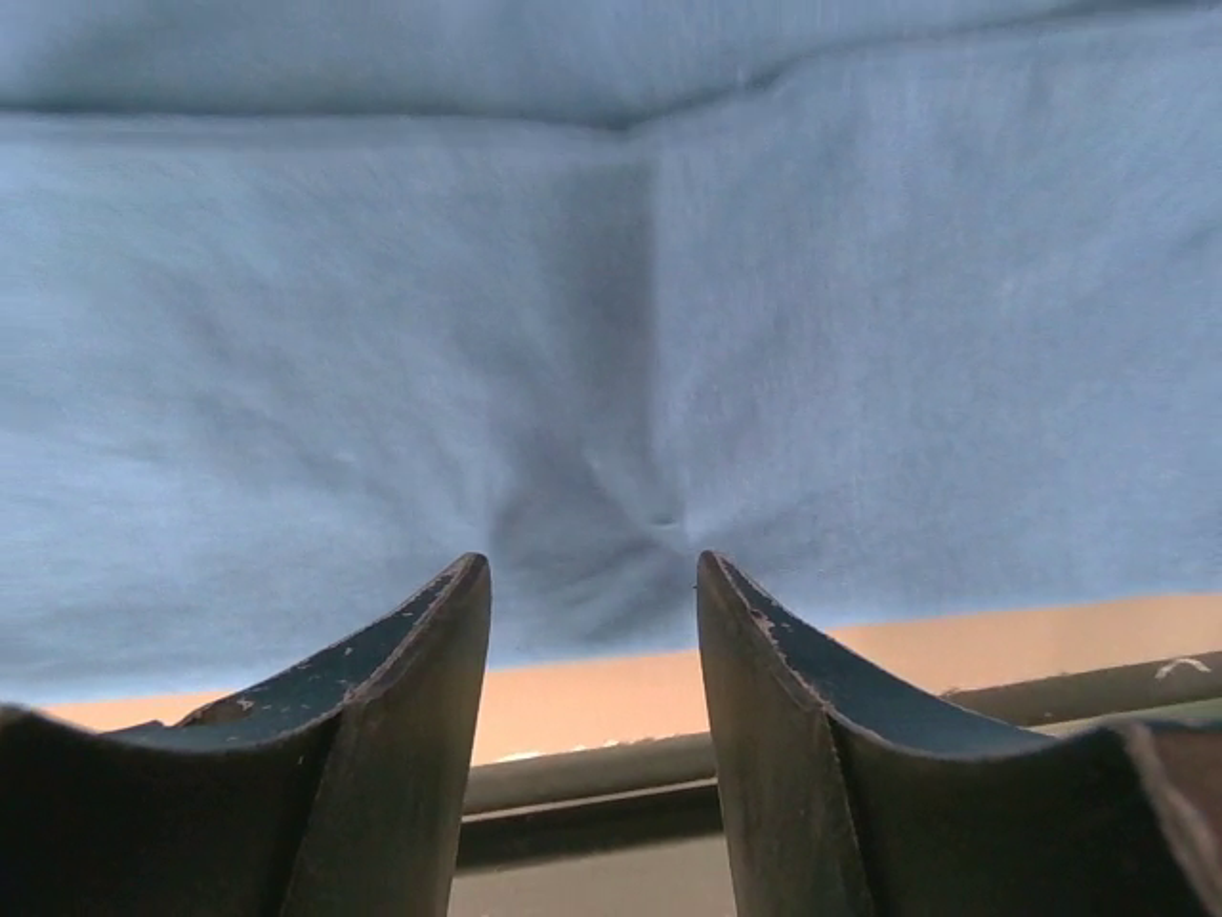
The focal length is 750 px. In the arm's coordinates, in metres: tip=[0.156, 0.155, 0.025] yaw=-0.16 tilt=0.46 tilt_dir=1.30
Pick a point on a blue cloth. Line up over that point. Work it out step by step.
Blue cloth: pixel (587, 295)
Going straight down, the gripper lands at: (589, 531)
Offset right in the image ≈ -0.001 m
Offset up in the image ≈ 0.051 m
Image right, in the arm's axes = (cos(yaw), sin(yaw)) = (cos(-0.16), sin(-0.16)) = (0.987, -0.159)
Image up, in the arm's axes = (-sin(yaw), cos(yaw)) = (0.159, 0.987)
Move = offset right × image right + offset up × image up = -0.001 × (0.987, -0.159) + 0.051 × (0.159, 0.987) = (0.007, 0.050) m
New position = tip + move = (0.156, 0.155) + (0.007, 0.050) = (0.163, 0.205) m
Length of the move = √(0.007² + 0.050²) = 0.050 m
Lined up before moving (within 0.02 m)? 0.050 ≥ 0.02, so no
